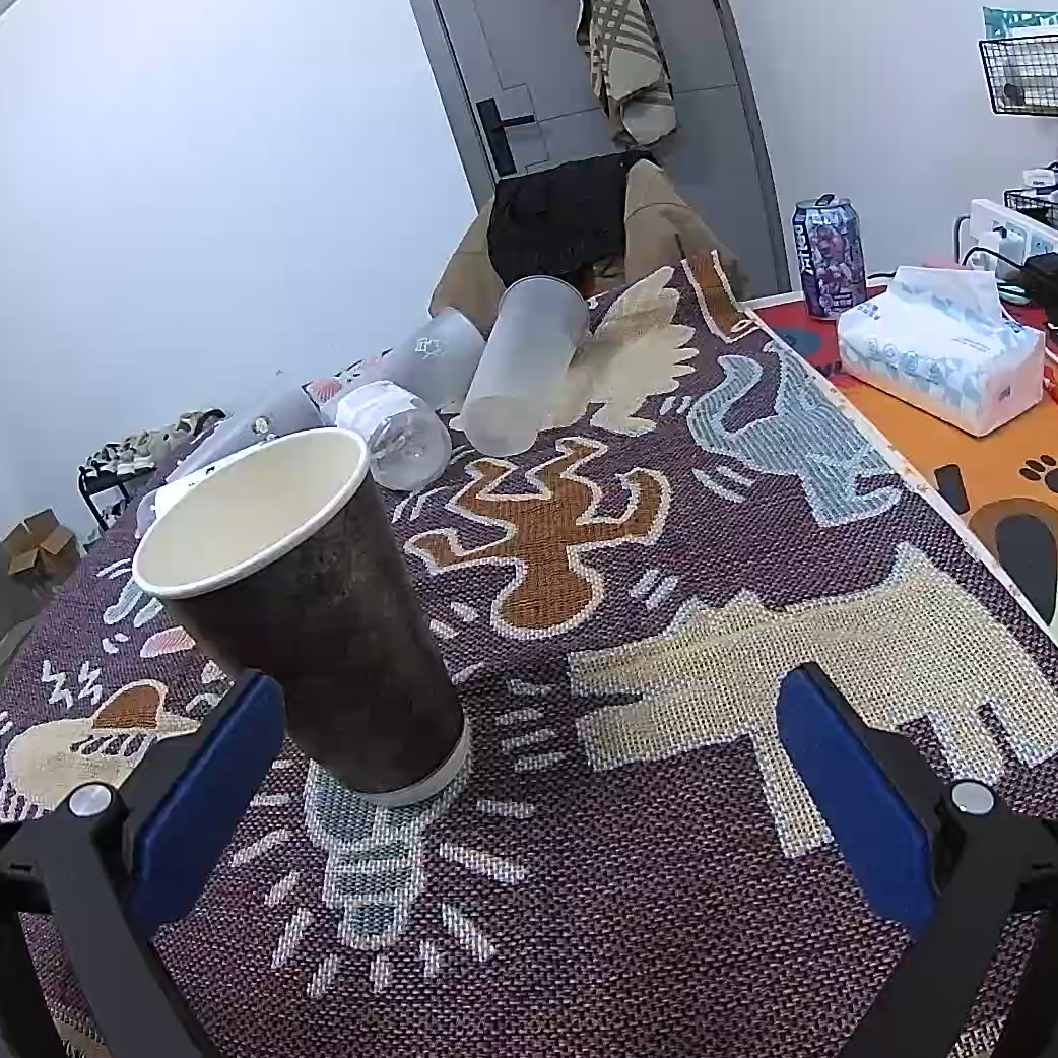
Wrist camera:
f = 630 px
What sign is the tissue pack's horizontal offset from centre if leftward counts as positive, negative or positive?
negative
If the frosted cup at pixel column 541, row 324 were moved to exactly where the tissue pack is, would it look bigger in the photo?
yes
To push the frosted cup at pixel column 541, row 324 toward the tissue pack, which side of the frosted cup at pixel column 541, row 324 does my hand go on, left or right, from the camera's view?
left
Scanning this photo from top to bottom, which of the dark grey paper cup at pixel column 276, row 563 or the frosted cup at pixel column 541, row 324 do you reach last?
the dark grey paper cup
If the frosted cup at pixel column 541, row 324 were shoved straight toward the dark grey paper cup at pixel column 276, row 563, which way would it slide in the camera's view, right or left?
left
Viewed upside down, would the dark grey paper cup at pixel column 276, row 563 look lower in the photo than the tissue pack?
no
